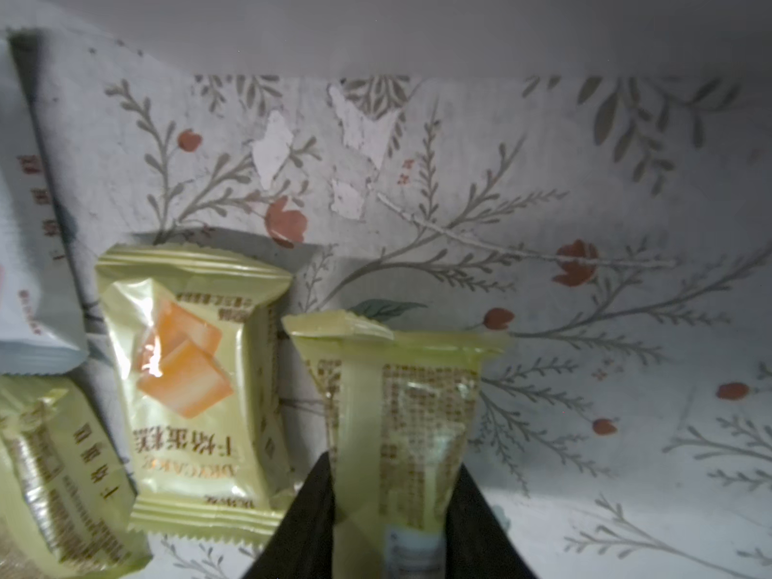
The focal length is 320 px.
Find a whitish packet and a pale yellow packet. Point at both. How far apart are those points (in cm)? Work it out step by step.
Whitish packet: pixel (12, 310), depth ≈ 8.9 cm
Pale yellow packet: pixel (186, 298), depth ≈ 8.0 cm
Difference across the image ≈ 5.4 cm
Depth difference = 8.9 - 8.0 = 0.9 cm
Distance = √(difference across the image² + depth difference²) = √(5.4² + 0.9²) = 5.5 cm
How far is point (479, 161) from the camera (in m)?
0.086
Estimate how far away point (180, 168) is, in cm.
9.2
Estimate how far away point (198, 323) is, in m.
0.081
